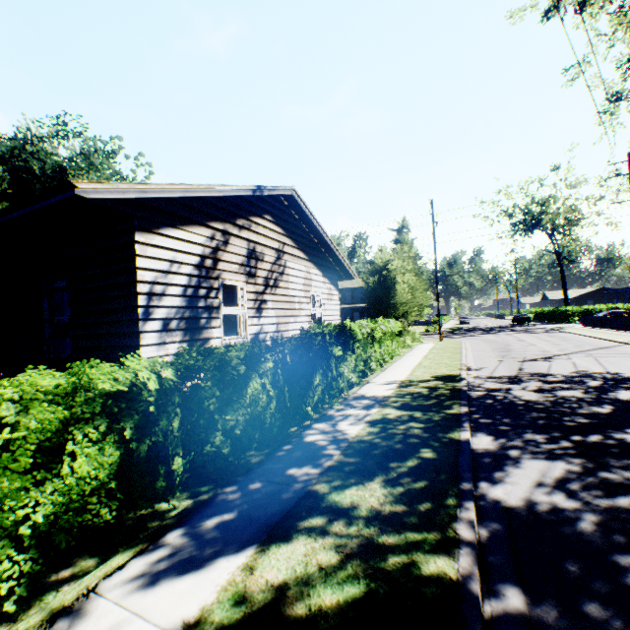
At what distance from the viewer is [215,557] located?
3.24m

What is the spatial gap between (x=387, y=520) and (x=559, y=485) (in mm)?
2648

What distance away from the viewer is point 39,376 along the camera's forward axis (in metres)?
3.21

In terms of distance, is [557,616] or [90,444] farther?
[90,444]

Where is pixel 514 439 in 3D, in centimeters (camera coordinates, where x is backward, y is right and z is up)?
(-602, 381, -238)

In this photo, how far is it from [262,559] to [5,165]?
38498 millimetres

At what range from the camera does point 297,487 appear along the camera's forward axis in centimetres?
450

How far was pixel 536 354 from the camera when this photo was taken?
1658 cm

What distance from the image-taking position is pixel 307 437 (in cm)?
642

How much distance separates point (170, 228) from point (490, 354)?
57.3 feet

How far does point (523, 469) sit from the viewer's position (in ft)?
16.0

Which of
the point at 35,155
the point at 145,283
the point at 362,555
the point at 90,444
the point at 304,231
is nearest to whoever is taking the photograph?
the point at 362,555

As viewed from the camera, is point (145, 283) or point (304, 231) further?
point (304, 231)

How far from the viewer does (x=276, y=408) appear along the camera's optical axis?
6195 millimetres

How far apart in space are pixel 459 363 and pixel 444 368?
1550mm

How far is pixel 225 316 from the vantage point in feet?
57.4

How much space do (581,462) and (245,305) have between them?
7.42 m

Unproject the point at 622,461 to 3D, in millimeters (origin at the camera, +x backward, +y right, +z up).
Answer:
(-4938, 4822, -2291)

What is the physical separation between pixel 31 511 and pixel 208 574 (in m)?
1.84

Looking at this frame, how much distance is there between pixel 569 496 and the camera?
411 cm

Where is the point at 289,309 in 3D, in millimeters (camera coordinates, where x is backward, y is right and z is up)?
(-10570, -842, 182)

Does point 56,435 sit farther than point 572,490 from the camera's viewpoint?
No

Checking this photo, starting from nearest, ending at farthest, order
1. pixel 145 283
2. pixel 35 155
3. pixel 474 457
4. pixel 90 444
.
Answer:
pixel 90 444, pixel 474 457, pixel 145 283, pixel 35 155
